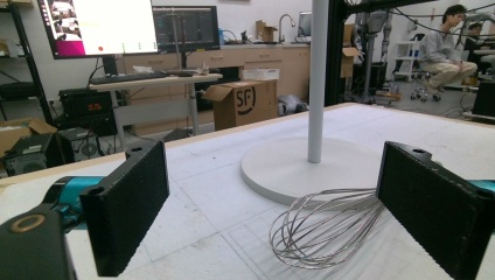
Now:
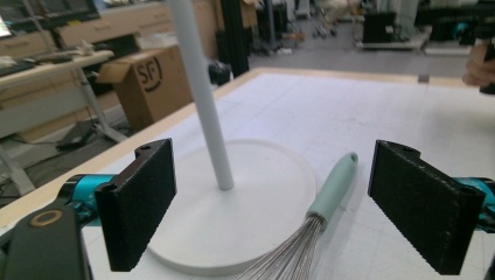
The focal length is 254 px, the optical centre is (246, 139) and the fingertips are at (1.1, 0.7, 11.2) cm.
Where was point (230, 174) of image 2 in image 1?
[320, 154]
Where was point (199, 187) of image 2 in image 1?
[289, 157]
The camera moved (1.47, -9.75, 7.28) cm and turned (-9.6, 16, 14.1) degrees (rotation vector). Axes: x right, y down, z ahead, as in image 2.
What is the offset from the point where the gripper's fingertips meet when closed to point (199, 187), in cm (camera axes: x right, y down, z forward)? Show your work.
Match in image 1: (289, 157)
Lens distortion: small
With the camera's turn undone = (289, 157) rotated by (9.6, -16, -14.1) degrees = (216, 112)
Shift in y = 112 - 187 = -75 px
Pixels from centre = 112 - 139 = -27 px
Depth = (focal length * move down - pixels from centre * move ahead) / shift = (254 * (-9.75) - (-27) * 7.28) / (-75) = (-2476.5 - (-196.56)) / (-75) = -2279.94 / (-75) = 30.4 cm
Right of the camera = (x - centre x) * depth / focal length = (199 - 246) * 30.4 / 254 = -5.6 cm
Down from the camera = (y - centre y) * depth / focal length = (187 - 139) * 30.4 / 254 = 5.7 cm
Offset = (right, down, depth) - fingertips = (-5.6, 5.7, 30.4) - (1.1, 0.7, 11.2) = (-6.7, 5.0, 19.2) cm
Is that point where the fingertips would close? no
